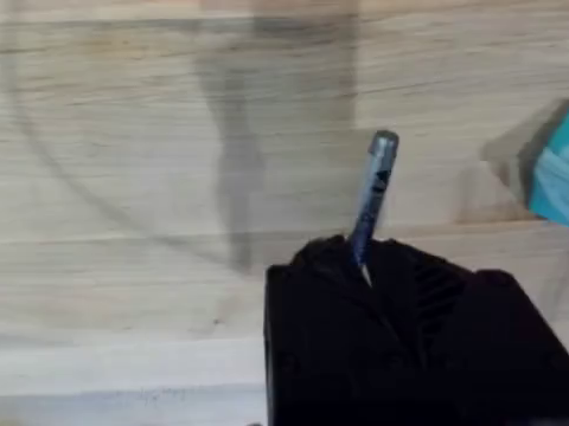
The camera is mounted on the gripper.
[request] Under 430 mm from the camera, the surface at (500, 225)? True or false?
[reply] true
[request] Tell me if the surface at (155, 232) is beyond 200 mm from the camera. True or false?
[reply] true
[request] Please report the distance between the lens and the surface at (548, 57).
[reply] 274 mm
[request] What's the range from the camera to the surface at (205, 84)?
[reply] 259 mm
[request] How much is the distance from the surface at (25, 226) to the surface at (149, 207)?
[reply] 86 mm
